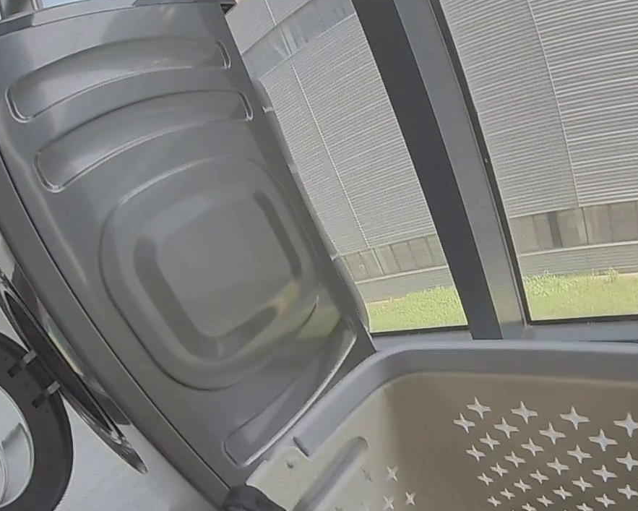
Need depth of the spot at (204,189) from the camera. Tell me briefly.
Somewhere near 49.8 centimetres.
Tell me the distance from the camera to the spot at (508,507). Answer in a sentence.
It's about 28.8 centimetres away.
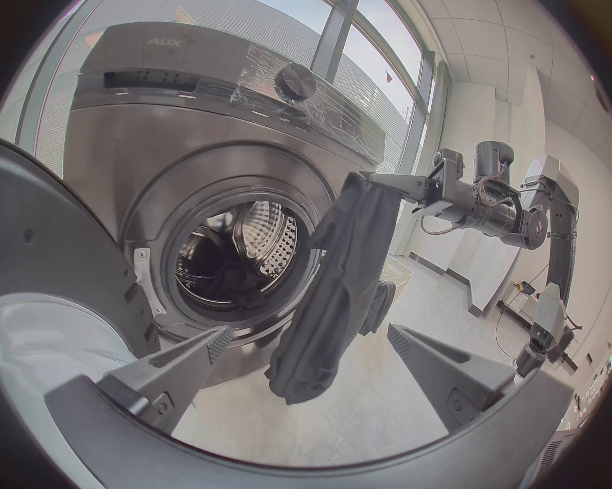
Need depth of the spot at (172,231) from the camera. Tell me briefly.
Somewhere near 19.4 centimetres.
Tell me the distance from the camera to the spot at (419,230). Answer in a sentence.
It's about 194.9 centimetres away.
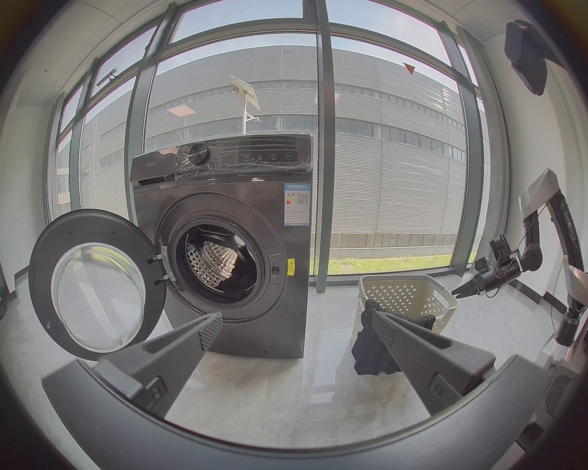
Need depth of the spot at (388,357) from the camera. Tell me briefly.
Somewhere near 37.9 centimetres.
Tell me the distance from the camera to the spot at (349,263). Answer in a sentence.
It's about 116.3 centimetres away.
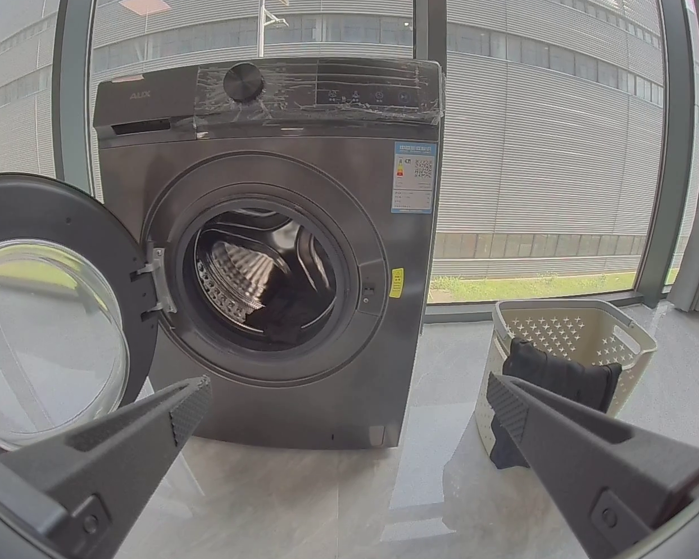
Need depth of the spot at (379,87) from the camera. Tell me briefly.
Somewhere near 36.4 centimetres.
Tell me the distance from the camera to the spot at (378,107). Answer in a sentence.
It's about 37.1 centimetres away.
